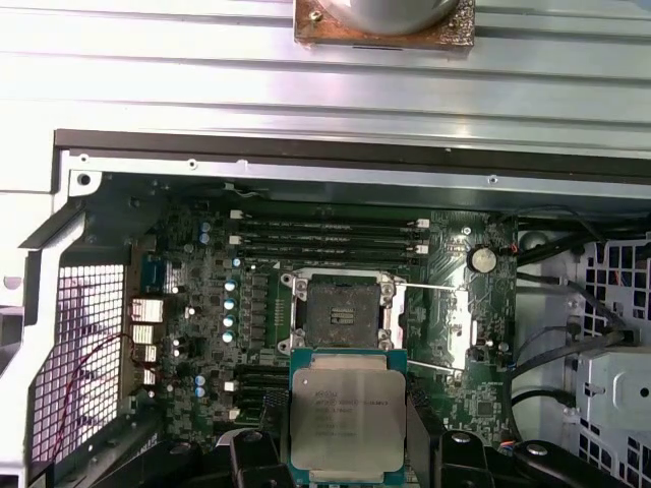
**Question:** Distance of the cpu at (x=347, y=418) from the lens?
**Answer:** 151 mm.

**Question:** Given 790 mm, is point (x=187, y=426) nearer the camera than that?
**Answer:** Yes.

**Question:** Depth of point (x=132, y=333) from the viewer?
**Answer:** 304 mm.

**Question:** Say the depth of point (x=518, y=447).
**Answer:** 107 mm.

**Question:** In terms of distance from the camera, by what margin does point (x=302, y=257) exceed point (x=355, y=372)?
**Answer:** 179 mm.

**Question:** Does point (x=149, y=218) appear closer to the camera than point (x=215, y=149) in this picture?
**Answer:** No.

